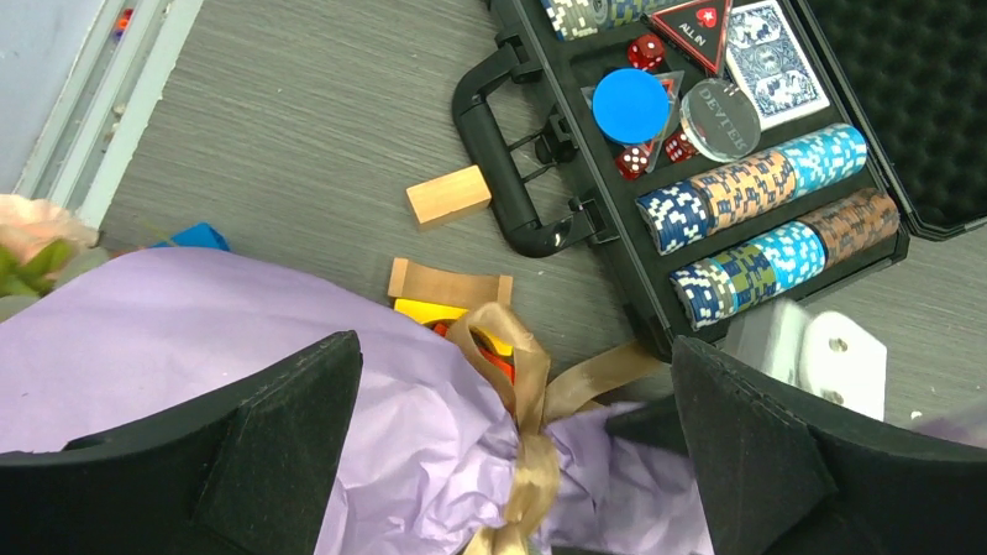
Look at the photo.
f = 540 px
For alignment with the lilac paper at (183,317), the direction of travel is left.
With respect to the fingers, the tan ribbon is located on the right.
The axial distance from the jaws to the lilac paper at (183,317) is 0.055 meters.
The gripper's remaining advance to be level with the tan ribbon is 0.074 meters.
